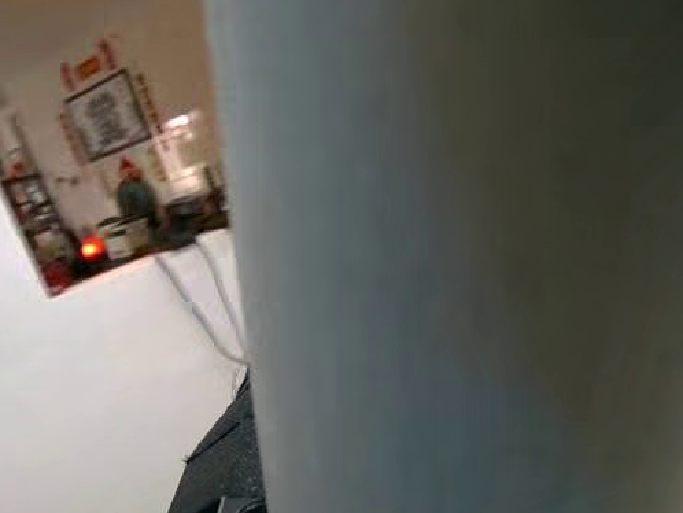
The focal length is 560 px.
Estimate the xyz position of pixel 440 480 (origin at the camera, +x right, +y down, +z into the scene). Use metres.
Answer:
(0.010, 0.022, 0.052)

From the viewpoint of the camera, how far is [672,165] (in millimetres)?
42

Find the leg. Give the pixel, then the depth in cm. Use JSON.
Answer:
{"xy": [476, 281], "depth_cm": 4.5}

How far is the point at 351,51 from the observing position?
43mm

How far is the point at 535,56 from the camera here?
4.2 centimetres

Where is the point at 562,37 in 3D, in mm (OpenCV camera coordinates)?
(17, -17, 41)

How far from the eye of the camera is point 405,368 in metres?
0.048

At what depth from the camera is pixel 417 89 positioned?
43mm

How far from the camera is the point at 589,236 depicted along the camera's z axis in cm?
4.4

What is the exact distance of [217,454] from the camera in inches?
3.11

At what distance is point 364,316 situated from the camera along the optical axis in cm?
4.7

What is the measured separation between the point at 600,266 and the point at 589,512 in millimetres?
26

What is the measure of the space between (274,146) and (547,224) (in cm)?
2.3

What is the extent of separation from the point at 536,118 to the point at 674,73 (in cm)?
1.1

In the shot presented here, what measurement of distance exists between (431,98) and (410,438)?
0.099 ft
